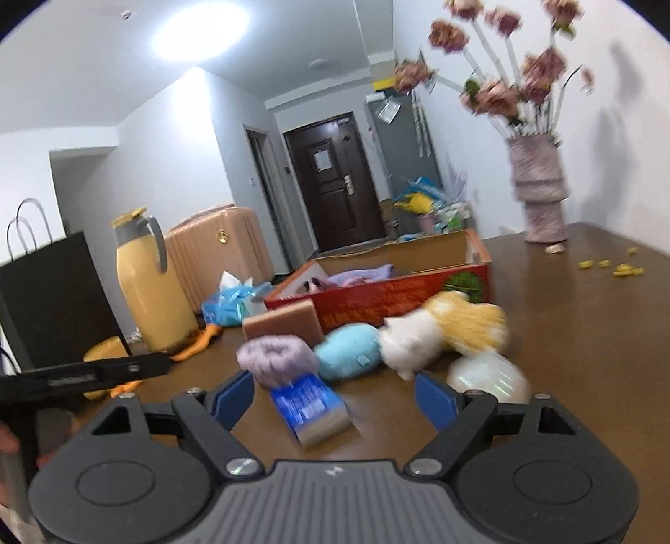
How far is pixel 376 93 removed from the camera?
2.649 metres

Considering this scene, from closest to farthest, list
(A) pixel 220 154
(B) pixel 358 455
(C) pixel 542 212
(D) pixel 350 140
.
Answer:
1. (B) pixel 358 455
2. (C) pixel 542 212
3. (A) pixel 220 154
4. (D) pixel 350 140

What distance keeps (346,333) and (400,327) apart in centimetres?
7.1

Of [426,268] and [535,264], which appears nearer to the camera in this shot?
[535,264]

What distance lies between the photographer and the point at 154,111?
247.5 cm

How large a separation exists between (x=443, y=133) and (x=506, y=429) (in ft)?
8.489

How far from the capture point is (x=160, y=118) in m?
2.500

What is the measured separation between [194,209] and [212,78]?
152.8 cm

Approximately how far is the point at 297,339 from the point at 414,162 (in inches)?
117.88

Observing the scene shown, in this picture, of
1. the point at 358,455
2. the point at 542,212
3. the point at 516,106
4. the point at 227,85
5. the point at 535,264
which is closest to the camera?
the point at 358,455

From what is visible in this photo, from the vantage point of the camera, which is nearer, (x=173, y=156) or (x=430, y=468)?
(x=430, y=468)

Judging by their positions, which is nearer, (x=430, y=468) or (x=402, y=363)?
(x=430, y=468)

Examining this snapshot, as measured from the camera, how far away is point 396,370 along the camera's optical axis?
0.317 metres

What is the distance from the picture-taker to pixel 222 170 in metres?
2.654

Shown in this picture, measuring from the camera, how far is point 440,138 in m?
2.259

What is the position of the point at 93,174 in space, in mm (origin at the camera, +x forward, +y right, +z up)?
(2801, -3096, 1629)

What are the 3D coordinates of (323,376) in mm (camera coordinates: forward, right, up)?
(342, -15, -83)

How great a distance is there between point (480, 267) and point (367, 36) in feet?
11.270

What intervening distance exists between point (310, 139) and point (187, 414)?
5090 millimetres

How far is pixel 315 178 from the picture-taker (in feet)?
15.313

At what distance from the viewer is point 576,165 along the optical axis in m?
0.597

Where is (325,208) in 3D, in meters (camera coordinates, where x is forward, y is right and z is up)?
(4.823, -0.171, 1.496)

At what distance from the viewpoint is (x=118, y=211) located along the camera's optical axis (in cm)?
293.5
